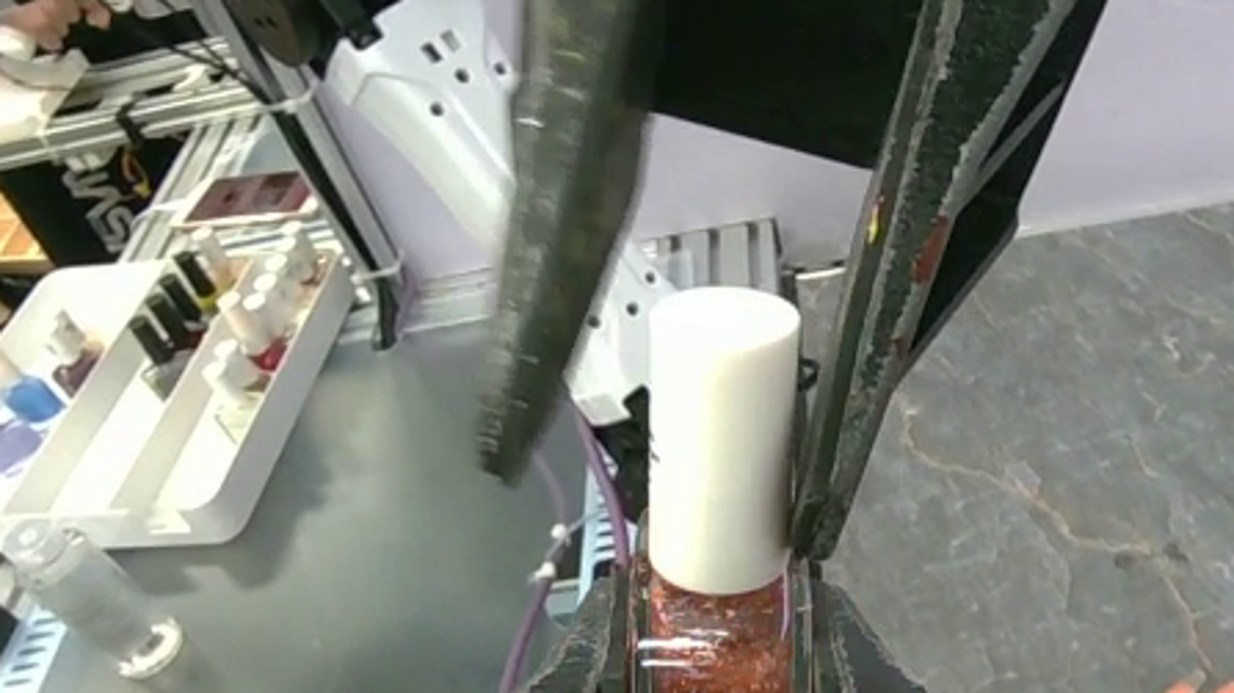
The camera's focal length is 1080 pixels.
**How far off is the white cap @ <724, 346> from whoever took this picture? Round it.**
10 cm.

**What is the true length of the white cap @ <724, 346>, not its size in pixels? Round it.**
3 cm.

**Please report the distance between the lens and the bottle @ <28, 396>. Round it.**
77 cm.

